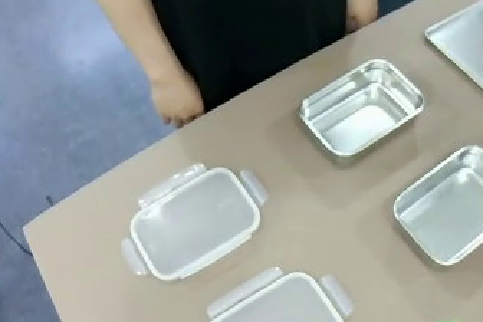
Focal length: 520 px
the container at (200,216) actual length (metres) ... 0.236
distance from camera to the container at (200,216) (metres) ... 0.791
